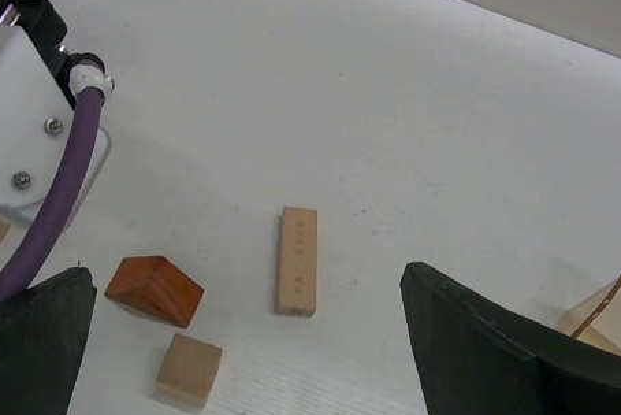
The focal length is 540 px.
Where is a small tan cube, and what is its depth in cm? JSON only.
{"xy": [189, 369], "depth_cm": 30.5}
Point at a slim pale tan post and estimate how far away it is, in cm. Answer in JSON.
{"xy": [297, 260], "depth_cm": 36.5}
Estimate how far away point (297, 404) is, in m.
0.330
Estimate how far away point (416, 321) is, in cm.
13.6
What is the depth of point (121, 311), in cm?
34.7
